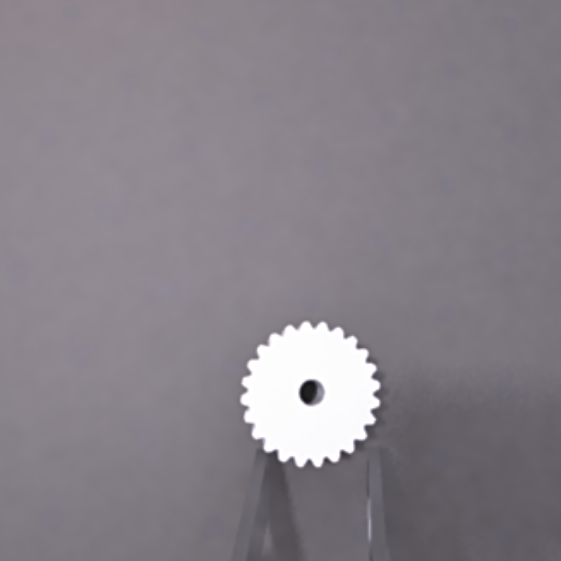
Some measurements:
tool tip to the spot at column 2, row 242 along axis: 2.5 centimeters
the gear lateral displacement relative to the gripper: right 0.5 centimeters
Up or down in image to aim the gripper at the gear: up
